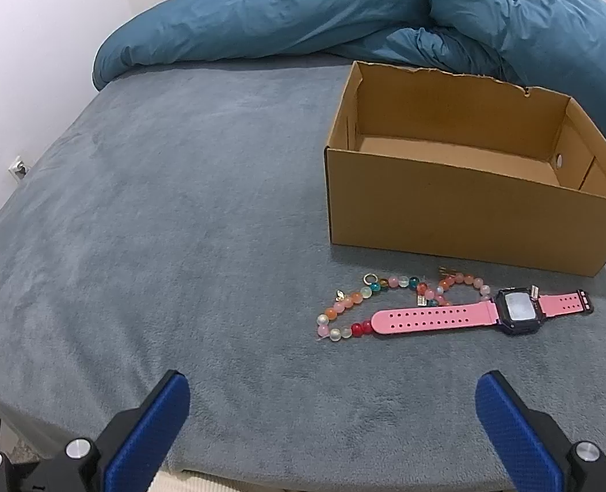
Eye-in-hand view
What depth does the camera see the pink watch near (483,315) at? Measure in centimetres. ~27.7 centimeters
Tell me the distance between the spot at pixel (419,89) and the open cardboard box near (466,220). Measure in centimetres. ~22.3 centimeters
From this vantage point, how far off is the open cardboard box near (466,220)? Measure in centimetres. ~28.5 centimeters
